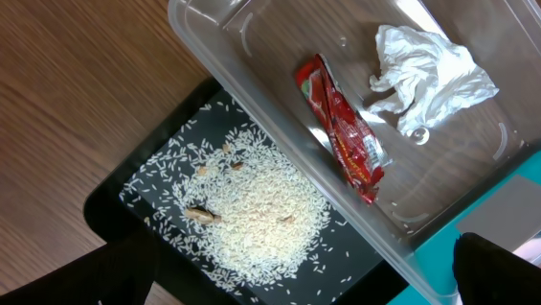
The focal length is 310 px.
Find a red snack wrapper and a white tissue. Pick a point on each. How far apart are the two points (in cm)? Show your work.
Red snack wrapper: pixel (360, 154), depth ≈ 28.4 cm
White tissue: pixel (441, 84), depth ≈ 25.9 cm
Offset across the image ≈ 8.8 cm
Depth offset = 28.4 - 25.9 = 2.5 cm
Distance = √(offset across the image² + depth offset²) = √(8.8² + 2.5²) = 9.1 cm
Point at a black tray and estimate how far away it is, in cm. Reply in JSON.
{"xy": [182, 278], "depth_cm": 32.0}
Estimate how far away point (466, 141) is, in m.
0.318
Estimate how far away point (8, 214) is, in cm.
30.6
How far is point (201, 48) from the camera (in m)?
0.196
